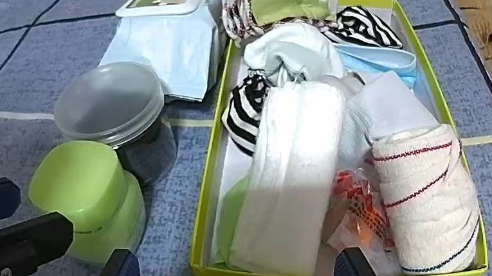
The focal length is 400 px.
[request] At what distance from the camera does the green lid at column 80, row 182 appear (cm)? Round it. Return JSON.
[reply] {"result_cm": 19}
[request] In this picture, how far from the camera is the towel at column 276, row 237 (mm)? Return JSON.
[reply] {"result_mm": 196}
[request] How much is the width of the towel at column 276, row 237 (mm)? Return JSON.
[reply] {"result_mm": 43}
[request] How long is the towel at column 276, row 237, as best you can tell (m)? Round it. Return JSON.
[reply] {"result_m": 0.10}
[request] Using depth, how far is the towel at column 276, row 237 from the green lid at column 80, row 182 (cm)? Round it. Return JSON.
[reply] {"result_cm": 10}
